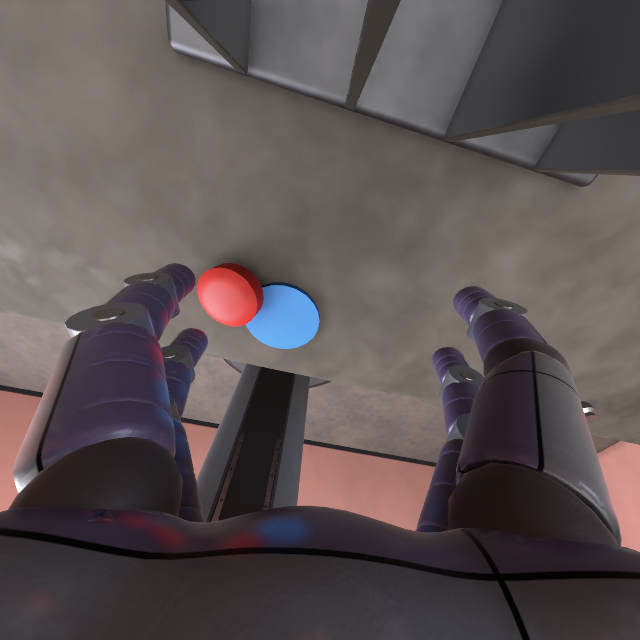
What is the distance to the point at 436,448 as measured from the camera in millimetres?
1714

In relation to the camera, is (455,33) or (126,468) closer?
(126,468)

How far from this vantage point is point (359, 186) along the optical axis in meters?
0.161

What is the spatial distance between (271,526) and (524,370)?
7.3 centimetres

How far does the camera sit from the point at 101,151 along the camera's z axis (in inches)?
6.13

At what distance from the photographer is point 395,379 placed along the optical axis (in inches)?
10.32

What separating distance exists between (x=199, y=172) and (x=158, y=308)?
11.6 cm

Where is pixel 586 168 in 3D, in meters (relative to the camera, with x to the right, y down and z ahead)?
(0.129, -0.073, 0.114)

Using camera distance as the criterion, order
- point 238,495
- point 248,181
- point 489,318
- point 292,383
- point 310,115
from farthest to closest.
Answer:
1. point 292,383
2. point 238,495
3. point 248,181
4. point 310,115
5. point 489,318

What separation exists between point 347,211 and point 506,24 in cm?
10.4

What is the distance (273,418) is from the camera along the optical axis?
0.669 m

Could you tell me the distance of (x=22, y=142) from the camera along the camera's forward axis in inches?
6.09

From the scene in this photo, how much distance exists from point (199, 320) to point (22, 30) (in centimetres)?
19.1

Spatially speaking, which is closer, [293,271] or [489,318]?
[489,318]

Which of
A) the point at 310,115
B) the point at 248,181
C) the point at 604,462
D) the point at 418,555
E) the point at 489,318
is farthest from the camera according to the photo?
the point at 604,462

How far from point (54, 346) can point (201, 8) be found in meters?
1.898

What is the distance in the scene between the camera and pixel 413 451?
1748mm

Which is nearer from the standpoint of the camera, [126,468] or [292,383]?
[126,468]

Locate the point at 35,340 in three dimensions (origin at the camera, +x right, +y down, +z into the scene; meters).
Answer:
(-1.549, 0.112, 1.286)

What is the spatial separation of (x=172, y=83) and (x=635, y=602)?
0.230 m

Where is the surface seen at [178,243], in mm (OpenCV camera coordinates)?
(-112, -61, 188)

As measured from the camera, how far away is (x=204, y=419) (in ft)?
5.354

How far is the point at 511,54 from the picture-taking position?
94mm
